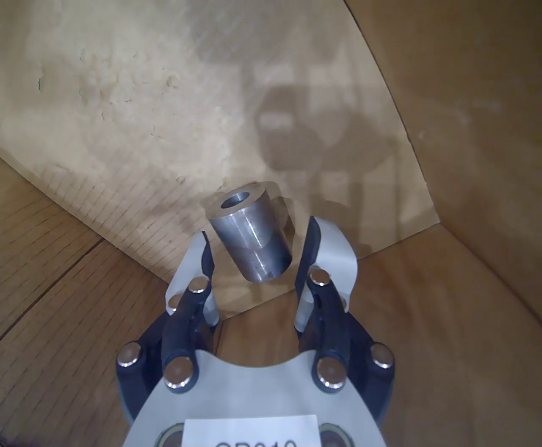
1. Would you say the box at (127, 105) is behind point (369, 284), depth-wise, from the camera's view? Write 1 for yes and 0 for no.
0
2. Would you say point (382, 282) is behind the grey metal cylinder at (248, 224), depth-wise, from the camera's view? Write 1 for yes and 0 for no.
1
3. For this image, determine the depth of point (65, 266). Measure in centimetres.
Point (65, 266) sits 13.5 cm from the camera.
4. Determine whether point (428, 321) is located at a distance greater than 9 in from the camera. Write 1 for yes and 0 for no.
0
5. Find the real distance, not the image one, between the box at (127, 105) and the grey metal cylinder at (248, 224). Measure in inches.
As the crow flies, the box at (127, 105) to the grey metal cylinder at (248, 224) is 3.8 in.
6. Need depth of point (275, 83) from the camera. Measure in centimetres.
Point (275, 83) lies at roughly 10.1 cm from the camera.
